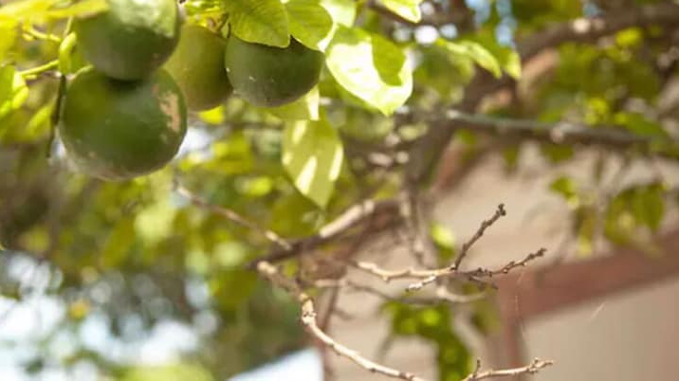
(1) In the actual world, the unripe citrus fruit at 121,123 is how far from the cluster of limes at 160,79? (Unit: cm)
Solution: Close to 3.4 cm.
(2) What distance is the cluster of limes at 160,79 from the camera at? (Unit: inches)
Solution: It's about 28.9 in away.
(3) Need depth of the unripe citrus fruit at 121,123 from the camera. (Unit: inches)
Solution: Roughly 28.1 in from the viewpoint.
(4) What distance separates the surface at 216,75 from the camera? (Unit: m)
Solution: 0.838 m from the camera.
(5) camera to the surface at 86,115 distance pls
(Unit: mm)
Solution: Depth: 722 mm.
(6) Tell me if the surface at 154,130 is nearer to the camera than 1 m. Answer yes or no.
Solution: yes
